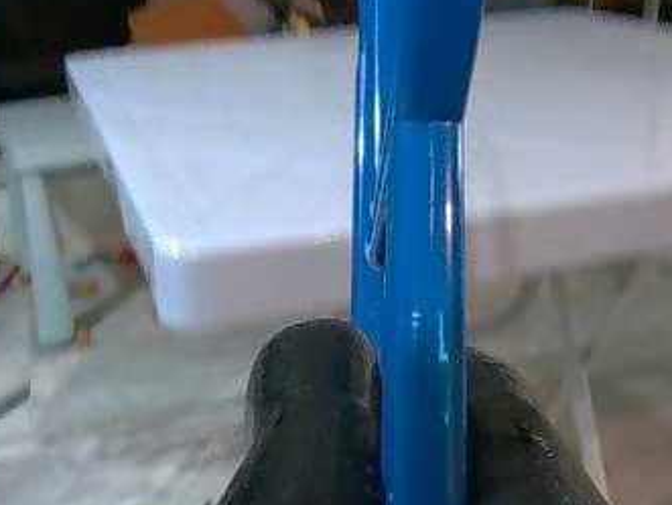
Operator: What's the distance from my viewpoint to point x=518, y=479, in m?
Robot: 0.066
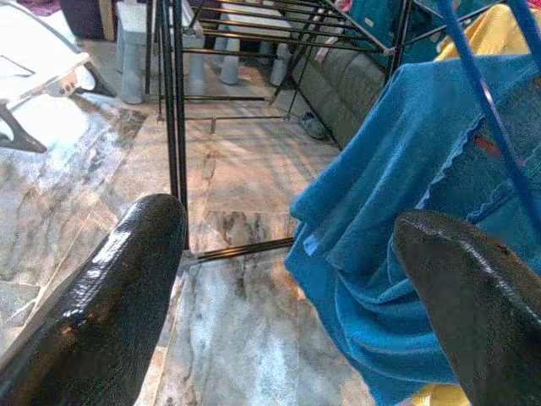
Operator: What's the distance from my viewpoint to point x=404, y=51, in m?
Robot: 0.927
